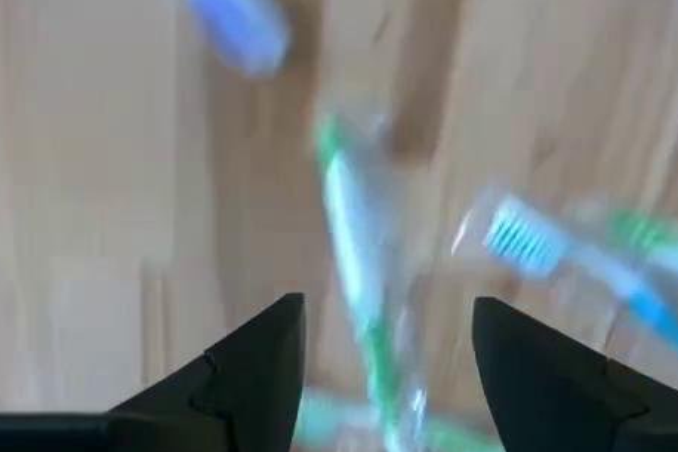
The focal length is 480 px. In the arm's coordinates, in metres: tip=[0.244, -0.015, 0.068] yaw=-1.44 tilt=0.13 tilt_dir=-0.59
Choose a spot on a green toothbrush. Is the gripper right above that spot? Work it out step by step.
Green toothbrush: at (367, 328)
Going straight down, the gripper lands at: (361, 250)
Offset right in the image: about 0.003 m
Offset up in the image: about -0.032 m
Image right, in the arm's axes = (cos(yaw), sin(yaw)) = (cos(-1.44), sin(-1.44)) = (0.130, -0.991)
Image up, in the arm's axes = (-sin(yaw), cos(yaw)) = (0.991, 0.130)
Move = offset right * image right + offset up * image up = 0.003 * (0.130, -0.991) + (-0.032) * (0.991, 0.130) = (-0.031, -0.007) m
Goal = tip + move = (0.244, -0.015) + (-0.031, -0.007) = (0.213, -0.022) m
Length of the move = sqrt((-0.031)^2 + (-0.007)^2) = 0.032 m
Lined up (within 0.02 m)? 0.032 >= 0.02, so no
